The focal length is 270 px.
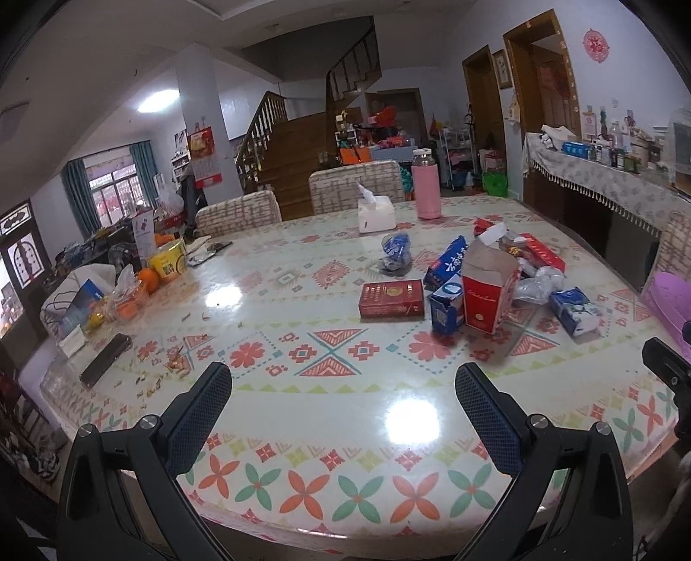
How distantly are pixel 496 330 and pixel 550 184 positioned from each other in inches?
63.62

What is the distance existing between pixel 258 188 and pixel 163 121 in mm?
4577

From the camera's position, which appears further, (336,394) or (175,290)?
(175,290)

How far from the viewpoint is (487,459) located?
164 mm

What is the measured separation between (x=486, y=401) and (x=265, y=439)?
0.745 ft

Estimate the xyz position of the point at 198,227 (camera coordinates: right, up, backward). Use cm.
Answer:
(-64.2, 26.5, -102.5)

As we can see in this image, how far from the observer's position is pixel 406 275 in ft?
1.453

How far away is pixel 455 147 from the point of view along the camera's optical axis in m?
3.390

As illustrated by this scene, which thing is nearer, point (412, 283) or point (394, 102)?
point (412, 283)

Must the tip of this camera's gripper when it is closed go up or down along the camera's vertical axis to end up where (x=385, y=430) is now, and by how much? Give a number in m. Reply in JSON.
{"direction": "down", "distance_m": 0.097}

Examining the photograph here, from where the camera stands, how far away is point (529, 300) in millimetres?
275

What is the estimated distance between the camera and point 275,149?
3850 millimetres

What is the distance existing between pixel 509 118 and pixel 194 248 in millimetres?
3163

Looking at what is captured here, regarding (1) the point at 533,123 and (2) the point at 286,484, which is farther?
(1) the point at 533,123

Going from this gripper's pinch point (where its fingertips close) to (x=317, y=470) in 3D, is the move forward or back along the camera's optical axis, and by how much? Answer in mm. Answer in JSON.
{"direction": "forward", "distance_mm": 62}

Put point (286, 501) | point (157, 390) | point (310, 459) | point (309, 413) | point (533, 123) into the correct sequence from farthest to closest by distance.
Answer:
point (533, 123)
point (157, 390)
point (309, 413)
point (310, 459)
point (286, 501)

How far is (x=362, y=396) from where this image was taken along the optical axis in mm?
258

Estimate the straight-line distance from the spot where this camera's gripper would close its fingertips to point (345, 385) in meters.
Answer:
0.161

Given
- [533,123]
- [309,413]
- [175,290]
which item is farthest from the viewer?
[533,123]

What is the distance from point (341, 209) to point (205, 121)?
237.2cm

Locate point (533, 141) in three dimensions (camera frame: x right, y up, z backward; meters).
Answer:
(1.289, 0.997, -1.262)

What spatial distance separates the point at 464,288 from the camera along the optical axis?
281mm

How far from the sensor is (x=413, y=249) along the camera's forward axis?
523 millimetres

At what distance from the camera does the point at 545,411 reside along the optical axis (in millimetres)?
179

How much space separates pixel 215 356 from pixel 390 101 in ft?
17.084

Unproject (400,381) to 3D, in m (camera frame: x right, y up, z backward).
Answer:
(0.060, -0.099, -0.264)

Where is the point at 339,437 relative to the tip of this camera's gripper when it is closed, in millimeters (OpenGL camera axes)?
(-4, -105, -90)
